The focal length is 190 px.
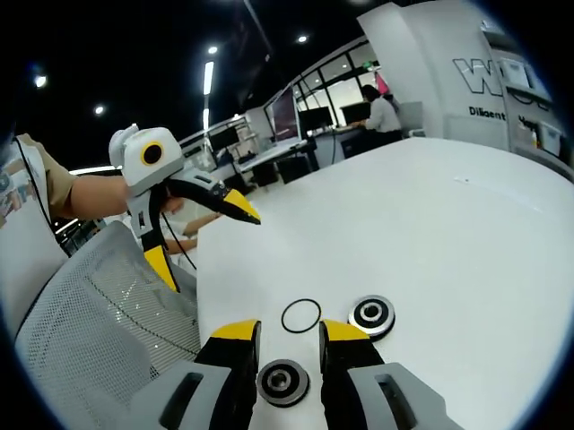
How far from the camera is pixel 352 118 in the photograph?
2.71m

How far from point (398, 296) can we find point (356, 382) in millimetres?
149

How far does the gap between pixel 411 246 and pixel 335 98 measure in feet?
12.78

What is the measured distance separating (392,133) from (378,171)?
1698 millimetres

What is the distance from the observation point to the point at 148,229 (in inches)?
6.25

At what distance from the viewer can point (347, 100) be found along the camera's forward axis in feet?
9.38

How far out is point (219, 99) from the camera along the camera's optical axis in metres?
3.28

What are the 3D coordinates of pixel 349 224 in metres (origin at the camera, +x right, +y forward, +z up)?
(0.099, 0.303, 0.006)

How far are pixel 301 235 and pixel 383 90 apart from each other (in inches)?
96.61

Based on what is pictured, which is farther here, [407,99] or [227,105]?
[227,105]

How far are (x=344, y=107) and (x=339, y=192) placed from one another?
10.562 feet

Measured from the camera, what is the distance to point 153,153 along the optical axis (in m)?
0.15

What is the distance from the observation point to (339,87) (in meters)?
2.81

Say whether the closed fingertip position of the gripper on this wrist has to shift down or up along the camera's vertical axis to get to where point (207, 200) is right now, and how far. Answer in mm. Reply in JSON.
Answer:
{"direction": "up", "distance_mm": 93}

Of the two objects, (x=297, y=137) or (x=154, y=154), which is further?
(x=297, y=137)

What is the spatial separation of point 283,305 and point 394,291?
0.400ft

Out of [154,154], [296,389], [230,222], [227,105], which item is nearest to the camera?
[296,389]

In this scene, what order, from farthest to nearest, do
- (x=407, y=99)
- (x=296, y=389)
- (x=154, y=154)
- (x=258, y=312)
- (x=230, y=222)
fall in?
(x=407, y=99) > (x=230, y=222) > (x=258, y=312) > (x=154, y=154) > (x=296, y=389)

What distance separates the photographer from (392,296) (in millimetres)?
163

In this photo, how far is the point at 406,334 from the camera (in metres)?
0.12

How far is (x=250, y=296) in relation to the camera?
23.2cm

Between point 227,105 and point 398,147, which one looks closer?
point 398,147

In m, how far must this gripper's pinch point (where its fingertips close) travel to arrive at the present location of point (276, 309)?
0.08

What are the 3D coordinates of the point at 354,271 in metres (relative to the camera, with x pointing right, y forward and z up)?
(0.078, 0.213, -0.052)

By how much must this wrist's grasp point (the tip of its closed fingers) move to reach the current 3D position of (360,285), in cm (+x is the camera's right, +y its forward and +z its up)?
(7.4, 6.7, -0.1)

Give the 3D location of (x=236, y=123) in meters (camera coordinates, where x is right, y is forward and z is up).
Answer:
(-1.321, 4.104, 2.615)

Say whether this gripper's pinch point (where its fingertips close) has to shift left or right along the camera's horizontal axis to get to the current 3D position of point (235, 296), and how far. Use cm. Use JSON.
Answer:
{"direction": "left", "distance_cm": 7.7}
